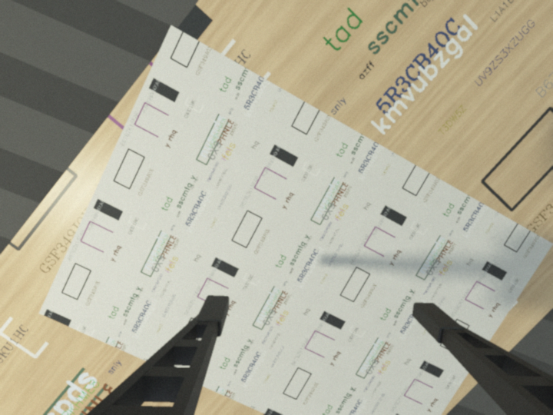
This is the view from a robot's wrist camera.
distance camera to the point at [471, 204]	7 inches.
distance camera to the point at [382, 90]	7 inches.
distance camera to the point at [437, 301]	7 inches.
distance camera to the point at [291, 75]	6 inches.
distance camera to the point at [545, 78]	7 inches.
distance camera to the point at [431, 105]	7 inches.
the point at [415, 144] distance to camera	7 inches.
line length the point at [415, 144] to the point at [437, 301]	4 inches.
